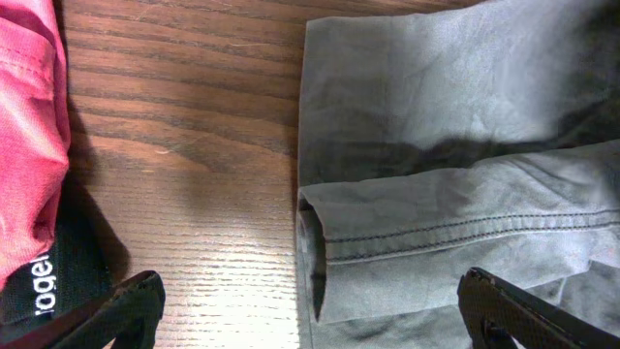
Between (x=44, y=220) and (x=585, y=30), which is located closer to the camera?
(x=44, y=220)

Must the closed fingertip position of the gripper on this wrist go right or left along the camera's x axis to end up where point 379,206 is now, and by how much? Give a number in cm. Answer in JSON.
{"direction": "right", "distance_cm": 3.3}

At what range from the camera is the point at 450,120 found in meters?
0.177

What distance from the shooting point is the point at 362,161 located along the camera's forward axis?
174 mm

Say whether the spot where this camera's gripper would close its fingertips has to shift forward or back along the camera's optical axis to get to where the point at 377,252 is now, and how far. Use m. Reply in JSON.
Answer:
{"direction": "forward", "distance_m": 0.048}

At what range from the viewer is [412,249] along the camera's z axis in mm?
146

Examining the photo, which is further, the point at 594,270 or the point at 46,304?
the point at 594,270

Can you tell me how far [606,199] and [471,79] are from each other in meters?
0.099

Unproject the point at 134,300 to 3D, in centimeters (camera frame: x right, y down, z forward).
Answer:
(-4.6, 3.2, 8.0)

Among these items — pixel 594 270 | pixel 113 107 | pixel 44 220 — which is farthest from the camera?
pixel 594 270

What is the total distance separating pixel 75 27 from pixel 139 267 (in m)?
0.128

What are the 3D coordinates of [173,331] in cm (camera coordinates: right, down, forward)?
(-7.6, 8.5, 17.0)

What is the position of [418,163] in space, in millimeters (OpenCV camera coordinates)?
(60, -7, 177)

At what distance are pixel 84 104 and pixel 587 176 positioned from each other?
271mm

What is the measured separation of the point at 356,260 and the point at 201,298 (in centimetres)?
9.1

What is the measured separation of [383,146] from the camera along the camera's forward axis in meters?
0.175

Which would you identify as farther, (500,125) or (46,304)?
(500,125)

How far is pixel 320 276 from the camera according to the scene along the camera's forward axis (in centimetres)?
15.0

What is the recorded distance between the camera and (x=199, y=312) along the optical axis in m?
0.171

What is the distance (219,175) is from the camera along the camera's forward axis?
0.170 m

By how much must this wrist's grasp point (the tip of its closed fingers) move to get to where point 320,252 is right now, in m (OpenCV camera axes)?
(0.005, 0.004, 0.057)

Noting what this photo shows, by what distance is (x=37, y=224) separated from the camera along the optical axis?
0.130m

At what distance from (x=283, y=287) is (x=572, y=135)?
0.192 metres

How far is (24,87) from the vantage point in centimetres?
13.7

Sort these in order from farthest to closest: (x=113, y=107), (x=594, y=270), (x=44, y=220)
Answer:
1. (x=594, y=270)
2. (x=113, y=107)
3. (x=44, y=220)

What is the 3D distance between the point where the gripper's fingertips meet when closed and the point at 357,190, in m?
0.071

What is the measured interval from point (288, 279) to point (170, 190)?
8.0 centimetres
